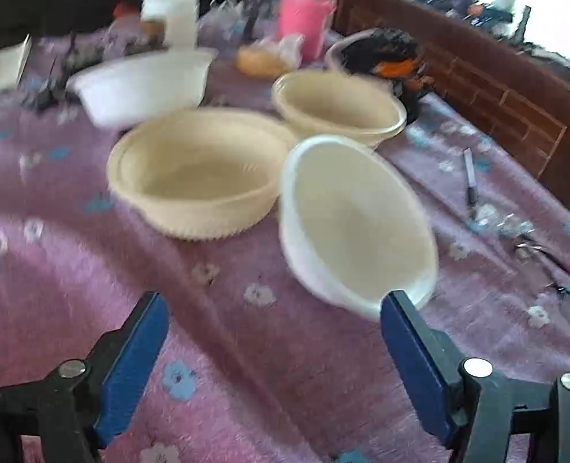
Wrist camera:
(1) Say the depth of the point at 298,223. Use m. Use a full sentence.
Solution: The distance between the lens and the point at 298,223 is 0.179 m.
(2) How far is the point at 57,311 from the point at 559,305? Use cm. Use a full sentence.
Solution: The actual distance between the point at 57,311 and the point at 559,305 is close to 41.6 cm.
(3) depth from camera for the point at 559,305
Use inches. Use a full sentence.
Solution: Along the camera's viewing axis, the point at 559,305 is 10.2 in out.
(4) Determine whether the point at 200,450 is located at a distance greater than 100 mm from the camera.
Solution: yes
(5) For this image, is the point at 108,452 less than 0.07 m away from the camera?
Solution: no
